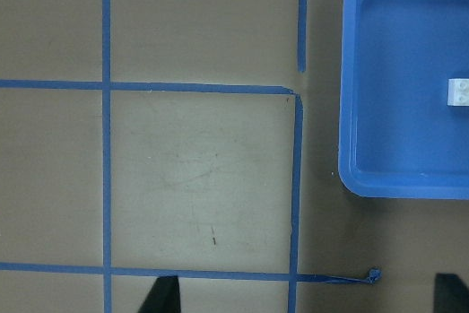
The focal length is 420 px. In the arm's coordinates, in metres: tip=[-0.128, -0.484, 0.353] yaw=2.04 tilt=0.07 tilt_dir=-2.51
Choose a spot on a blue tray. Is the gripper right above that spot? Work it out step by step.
Blue tray: pixel (422, 27)
Spot straight below the gripper: (292, 162)
Gap right in the picture ≈ 0.160 m
Gap up in the picture ≈ 0.162 m
Picture right, in the arm's axes = (cos(yaw), sin(yaw)) = (cos(2.04), sin(2.04)) = (-0.452, 0.892)
Picture up, in the arm's axes = (-sin(yaw), cos(yaw)) = (-0.892, -0.452)
Move = gap right · picture right + gap up · picture up = 0.160 · (-0.452, 0.892) + 0.162 · (-0.892, -0.452) = (-0.217, 0.069) m
Goal = tip + move = (-0.128, -0.484) + (-0.217, 0.069) = (-0.345, -0.415) m
Length of the move = √((-0.217)² + 0.069²) = 0.228 m
Lined up (within 0.02 m)? 0.228 ≥ 0.02, so no
